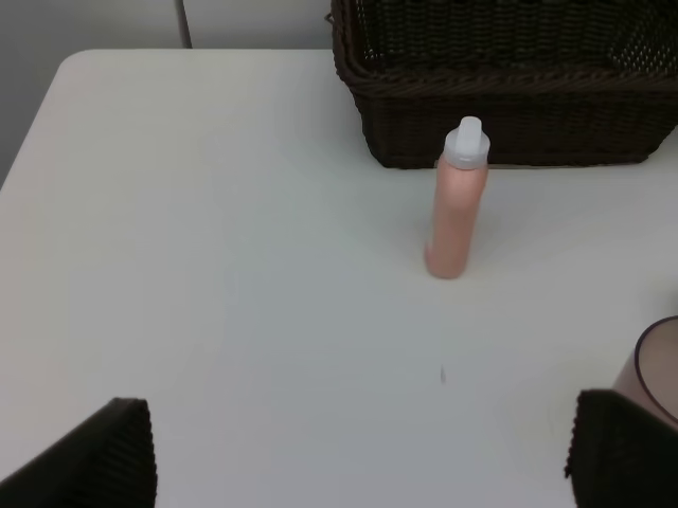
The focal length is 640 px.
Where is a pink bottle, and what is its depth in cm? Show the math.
Pixel: (459, 207)
Opposite edges: (434, 194), (479, 200)
Apparent size = √((479 − 434)² + (200 − 194)²) = 45 px
Real size ≈ 2.9 cm
Distance = focal length × real size / apparent size = 640 × 2.9 / 45 = 41.2 cm
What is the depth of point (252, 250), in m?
0.485
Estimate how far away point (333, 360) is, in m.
0.421
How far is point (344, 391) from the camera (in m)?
0.406
